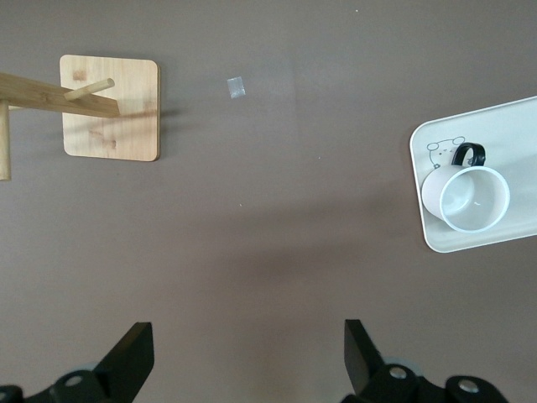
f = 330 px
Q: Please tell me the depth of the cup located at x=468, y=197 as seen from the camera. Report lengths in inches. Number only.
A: 20.7
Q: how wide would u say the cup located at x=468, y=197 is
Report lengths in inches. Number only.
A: 4.2
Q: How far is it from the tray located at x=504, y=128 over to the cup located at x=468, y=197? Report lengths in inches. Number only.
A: 4.7
